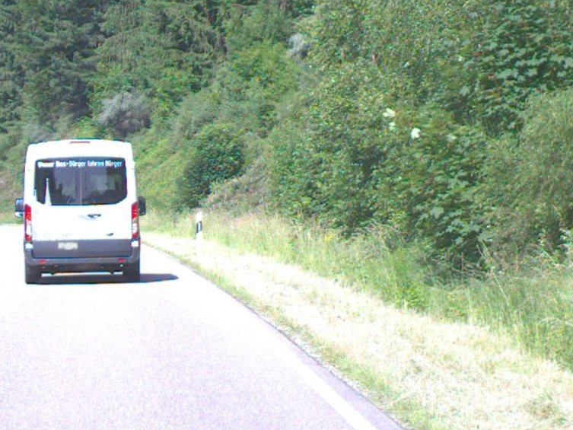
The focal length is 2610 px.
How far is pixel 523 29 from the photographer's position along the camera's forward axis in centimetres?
3507

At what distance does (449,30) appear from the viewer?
125ft

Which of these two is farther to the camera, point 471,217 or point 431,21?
point 431,21

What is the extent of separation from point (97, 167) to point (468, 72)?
934 centimetres

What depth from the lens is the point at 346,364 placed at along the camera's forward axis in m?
23.2

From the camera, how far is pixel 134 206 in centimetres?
4368

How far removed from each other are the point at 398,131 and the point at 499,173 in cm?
329

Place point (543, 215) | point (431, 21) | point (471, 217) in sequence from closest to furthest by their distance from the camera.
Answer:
1. point (543, 215)
2. point (471, 217)
3. point (431, 21)

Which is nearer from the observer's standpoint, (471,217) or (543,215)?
(543,215)

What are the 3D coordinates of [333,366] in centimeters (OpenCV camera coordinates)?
(41, 131, 2268)

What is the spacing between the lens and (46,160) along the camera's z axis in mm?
43600

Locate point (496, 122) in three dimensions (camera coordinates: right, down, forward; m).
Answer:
(2.78, -1.21, 34.67)

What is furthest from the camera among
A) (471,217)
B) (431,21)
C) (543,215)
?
(431,21)

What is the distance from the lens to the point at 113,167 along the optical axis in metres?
43.8

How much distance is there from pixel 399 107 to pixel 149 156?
20.1 ft

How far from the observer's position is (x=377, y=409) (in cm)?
1846

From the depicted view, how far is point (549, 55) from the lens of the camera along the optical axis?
1466 inches

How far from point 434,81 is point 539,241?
4.94 metres

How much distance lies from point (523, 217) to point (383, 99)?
572 centimetres

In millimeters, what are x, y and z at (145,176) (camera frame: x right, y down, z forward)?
(-2368, -643, 43782)

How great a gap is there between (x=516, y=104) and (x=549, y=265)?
6936 mm

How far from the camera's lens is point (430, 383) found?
2023 cm
